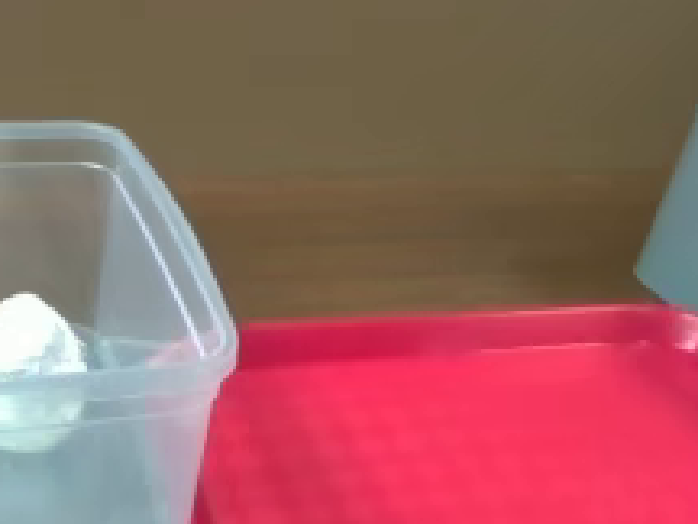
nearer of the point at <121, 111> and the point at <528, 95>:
The point at <121, 111>
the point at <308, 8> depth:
24.3 inches
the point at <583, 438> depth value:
17.5 inches
